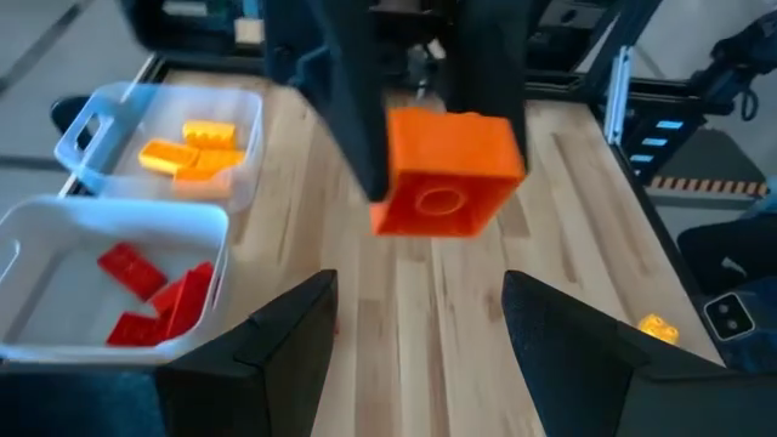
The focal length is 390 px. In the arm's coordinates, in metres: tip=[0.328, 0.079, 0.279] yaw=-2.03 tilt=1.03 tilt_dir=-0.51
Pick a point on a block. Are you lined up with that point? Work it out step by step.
Block: at (448, 172)
Where the gripper would land if lowered vertically: below the image
Gap right in the image ≈ 0.001 m
Gap up in the image ≈ 0.015 m
Image right, in the arm's axes = (cos(yaw), sin(yaw)) = (cos(-2.03), sin(-2.03)) = (-0.443, -0.896)
Image up, in the arm's axes = (-sin(yaw), cos(yaw)) = (0.896, -0.443)
Move = gap right · image right + gap up · image up = 0.001 · (-0.443, -0.896) + 0.015 · (0.896, -0.443) = (0.013, -0.008) m
New position = tip + move = (0.328, 0.079) + (0.013, -0.008) = (0.341, 0.071) m
Length of the move = √(0.013² + (-0.008)²) = 0.015 m
Lined up (within 0.02 m)? 0.015 < 0.02, so yes
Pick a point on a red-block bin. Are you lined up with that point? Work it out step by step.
Red-block bin: at (73, 285)
Where the gripper would land if lowered vertically: below the image
Gap right in the image ≈ -0.306 m
Gap up in the image ≈ 0.141 m
Image right, in the arm's axes = (cos(yaw), sin(yaw)) = (cos(-2.03), sin(-2.03)) = (-0.443, -0.896)
Image up, in the arm's axes = (-sin(yaw), cos(yaw)) = (0.896, -0.443)
Move = gap right · image right + gap up · image up = -0.306 · (-0.443, -0.896) + 0.141 · (0.896, -0.443) = (0.262, 0.212) m
New position = tip + move = (0.328, 0.079) + (0.262, 0.212) = (0.590, 0.291) m
Length of the move = √(0.262² + 0.212²) = 0.337 m
Lined up (within 0.02 m)? 0.337 ≥ 0.02, so no
